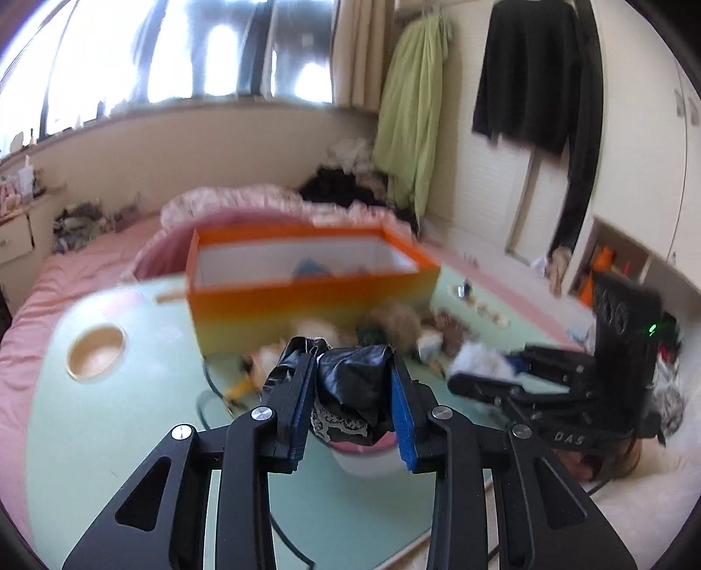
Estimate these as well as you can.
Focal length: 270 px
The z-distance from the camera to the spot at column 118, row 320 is 21.3 cm.
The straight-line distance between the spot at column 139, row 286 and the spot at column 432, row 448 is 36.2 cm.
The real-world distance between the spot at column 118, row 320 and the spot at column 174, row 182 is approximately 123.7 cm.
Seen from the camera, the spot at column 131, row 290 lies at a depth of 26.0 cm.
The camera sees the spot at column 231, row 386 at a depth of 18.7 cm.
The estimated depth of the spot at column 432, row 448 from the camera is 6.4 cm.
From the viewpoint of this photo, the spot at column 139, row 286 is 27.1 cm away.
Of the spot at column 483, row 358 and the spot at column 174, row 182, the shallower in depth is the spot at column 483, row 358.
